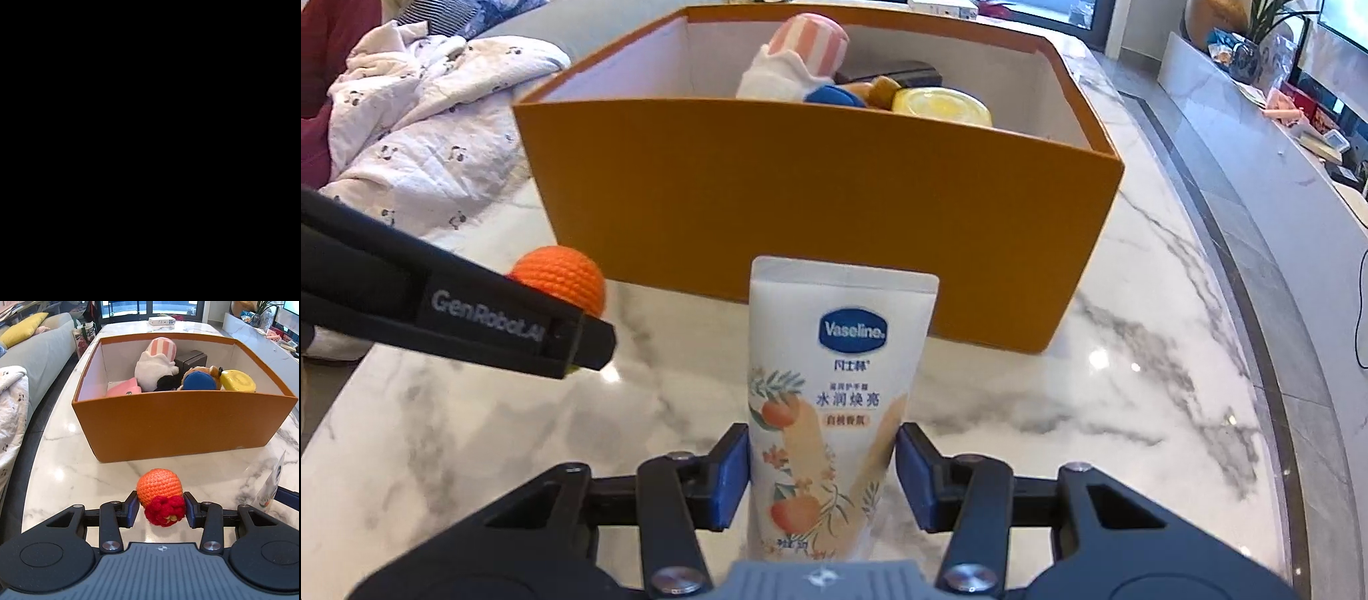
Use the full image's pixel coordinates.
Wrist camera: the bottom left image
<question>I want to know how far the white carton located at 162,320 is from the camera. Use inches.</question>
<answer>25.5</answer>
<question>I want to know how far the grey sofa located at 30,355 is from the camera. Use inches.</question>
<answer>26.1</answer>
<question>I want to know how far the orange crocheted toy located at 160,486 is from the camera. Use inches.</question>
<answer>5.1</answer>
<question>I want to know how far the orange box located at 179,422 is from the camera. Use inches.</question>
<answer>7.7</answer>
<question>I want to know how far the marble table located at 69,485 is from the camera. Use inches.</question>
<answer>9.3</answer>
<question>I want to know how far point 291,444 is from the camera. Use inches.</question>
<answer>10.3</answer>
